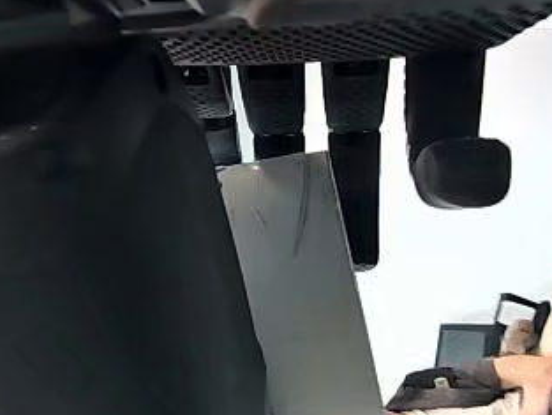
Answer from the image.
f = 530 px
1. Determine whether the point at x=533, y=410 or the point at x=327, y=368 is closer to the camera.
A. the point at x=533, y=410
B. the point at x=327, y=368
B
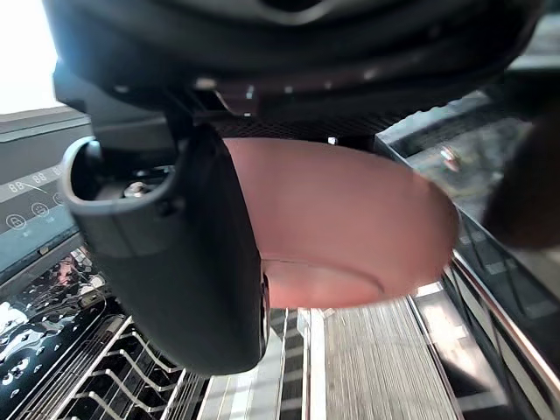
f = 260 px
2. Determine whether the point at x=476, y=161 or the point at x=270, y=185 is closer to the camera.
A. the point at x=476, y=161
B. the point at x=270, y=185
B
